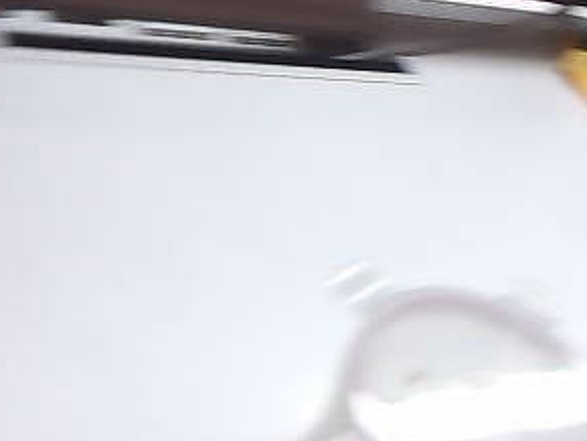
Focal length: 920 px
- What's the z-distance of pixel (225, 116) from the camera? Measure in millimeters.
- around 680 mm
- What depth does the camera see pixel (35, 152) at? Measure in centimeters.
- around 57.6 cm
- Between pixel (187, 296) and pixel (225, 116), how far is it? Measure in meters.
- around 0.190 m
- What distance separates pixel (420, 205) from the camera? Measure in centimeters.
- around 68.5 cm
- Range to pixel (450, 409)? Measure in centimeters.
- around 48.4 cm
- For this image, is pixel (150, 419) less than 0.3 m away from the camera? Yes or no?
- no
